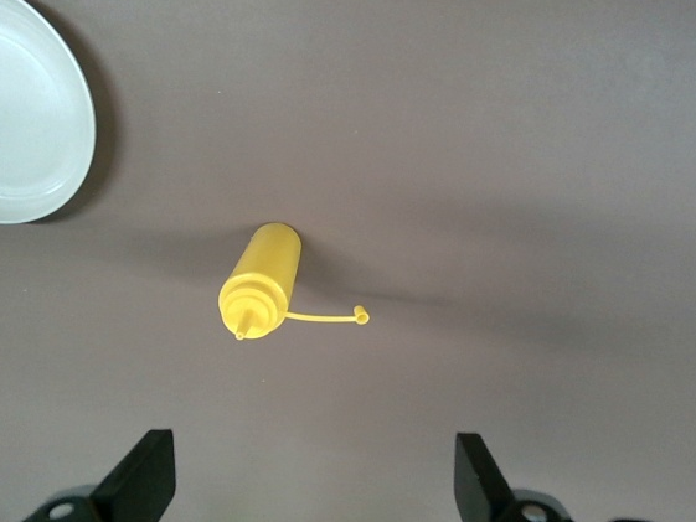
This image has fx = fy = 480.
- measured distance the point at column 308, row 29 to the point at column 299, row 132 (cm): 8.3
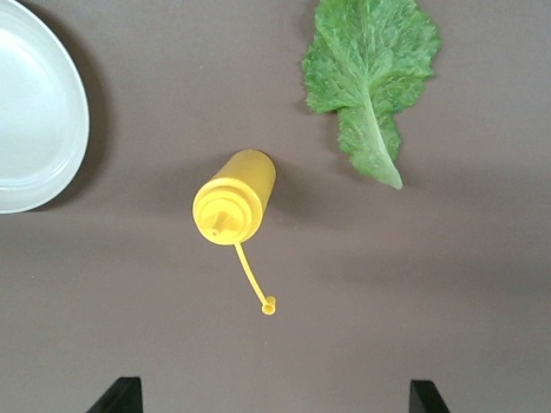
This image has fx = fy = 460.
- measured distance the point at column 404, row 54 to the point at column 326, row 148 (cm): 10.8
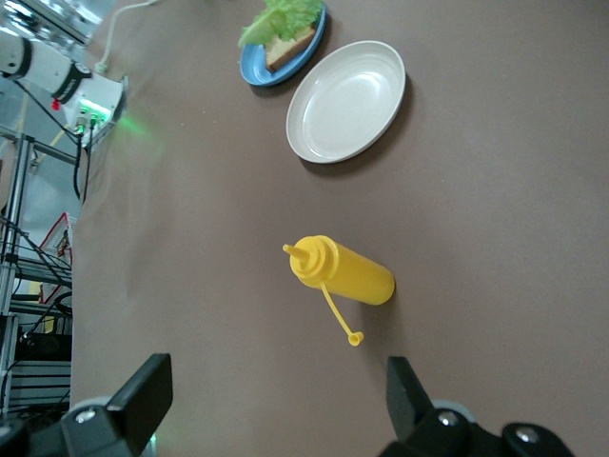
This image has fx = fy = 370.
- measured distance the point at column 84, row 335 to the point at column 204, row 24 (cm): 81.1
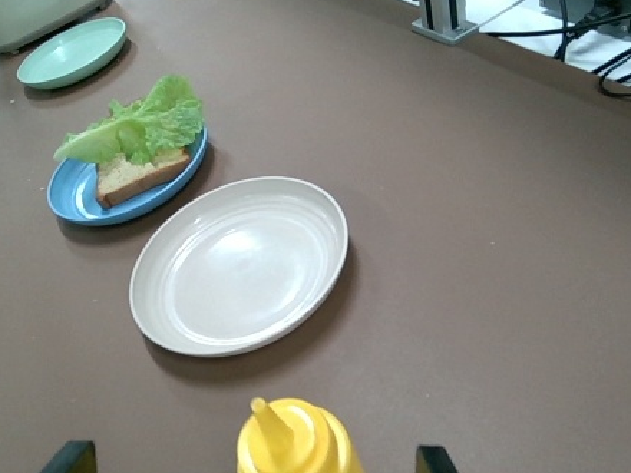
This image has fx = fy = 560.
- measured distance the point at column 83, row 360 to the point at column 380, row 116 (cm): 38.3
